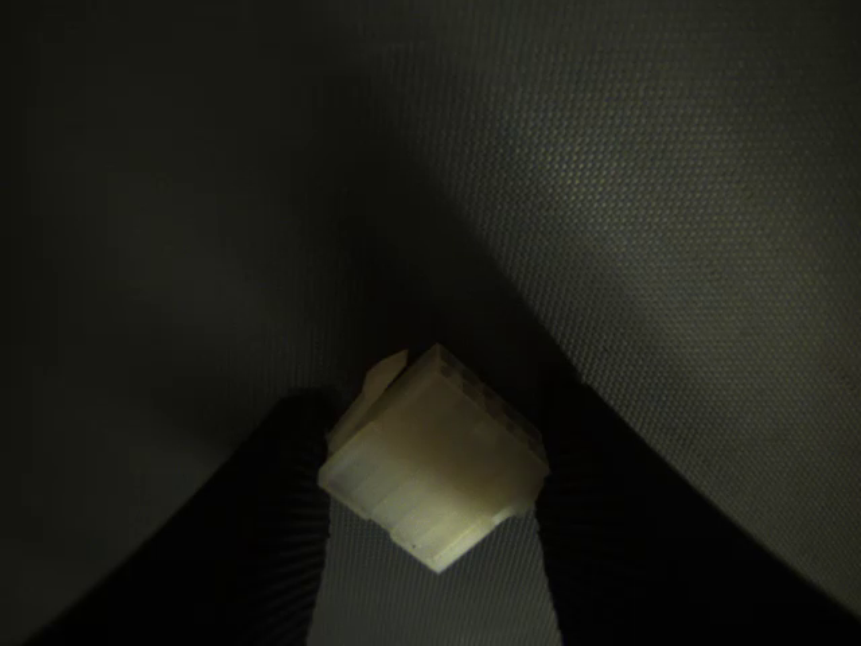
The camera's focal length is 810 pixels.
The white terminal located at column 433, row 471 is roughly 28 millimeters across.
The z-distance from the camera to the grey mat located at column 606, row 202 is 118 millimeters.
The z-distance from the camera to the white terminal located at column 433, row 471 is 117 millimeters.
